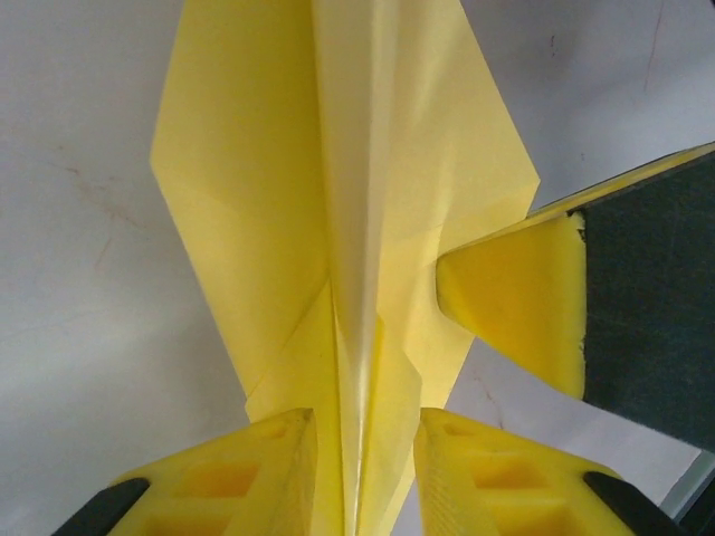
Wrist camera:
Relative to the camera, the spot at pixel (165, 104) sits at a depth of 9 centimetres.
Relative to the camera, the spot at pixel (48, 408) sits at a depth of 8 centimetres.
Relative to the camera, the spot at pixel (238, 290) sits at a depth of 10 centimetres.
Relative to the camera, the spot at pixel (217, 86) sits at a depth of 9 centimetres.
Relative to the camera, the spot at pixel (283, 519) sits at a depth of 6 centimetres.
